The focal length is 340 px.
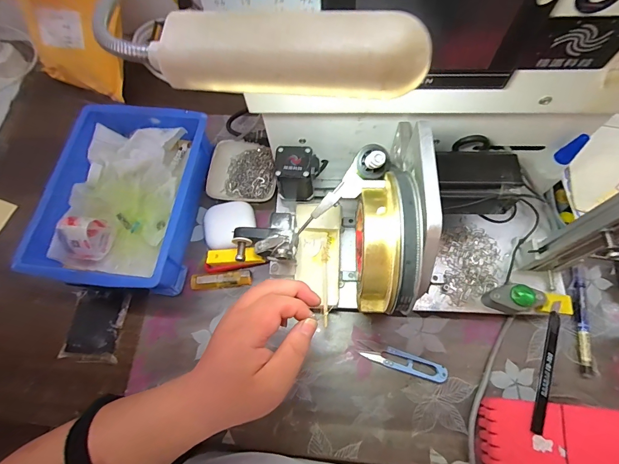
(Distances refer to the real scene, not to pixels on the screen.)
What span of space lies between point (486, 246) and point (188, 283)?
380 millimetres

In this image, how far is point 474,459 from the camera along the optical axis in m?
0.358

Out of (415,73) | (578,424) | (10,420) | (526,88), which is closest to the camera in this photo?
(415,73)

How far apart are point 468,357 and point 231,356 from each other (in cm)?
29.5

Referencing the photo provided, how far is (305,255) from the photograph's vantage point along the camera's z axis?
1.430 feet

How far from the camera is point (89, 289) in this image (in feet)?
1.504

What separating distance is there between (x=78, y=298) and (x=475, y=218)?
53.1 centimetres

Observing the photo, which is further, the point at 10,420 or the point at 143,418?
the point at 10,420

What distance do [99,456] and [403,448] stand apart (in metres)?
0.290

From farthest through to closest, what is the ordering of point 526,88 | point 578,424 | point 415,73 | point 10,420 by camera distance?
point 10,420 → point 578,424 → point 526,88 → point 415,73

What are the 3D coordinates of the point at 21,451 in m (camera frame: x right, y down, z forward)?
(-0.243, 0.185, 0.291)

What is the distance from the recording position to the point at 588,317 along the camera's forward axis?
0.405m

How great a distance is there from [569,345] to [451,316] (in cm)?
13.7

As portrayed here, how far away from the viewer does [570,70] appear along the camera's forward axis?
24.8cm

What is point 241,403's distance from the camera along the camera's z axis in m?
0.249

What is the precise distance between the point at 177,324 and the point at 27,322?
19.8 centimetres

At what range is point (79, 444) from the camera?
0.925 ft

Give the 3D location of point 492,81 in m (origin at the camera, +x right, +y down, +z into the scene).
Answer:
(0.135, -0.111, 0.255)

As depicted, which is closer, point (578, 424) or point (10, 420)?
point (578, 424)

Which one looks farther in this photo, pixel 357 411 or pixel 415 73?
pixel 357 411

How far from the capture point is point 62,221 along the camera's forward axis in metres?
0.437

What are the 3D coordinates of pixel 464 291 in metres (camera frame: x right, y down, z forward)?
(0.184, 0.070, 0.409)

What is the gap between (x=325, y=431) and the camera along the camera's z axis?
381 mm
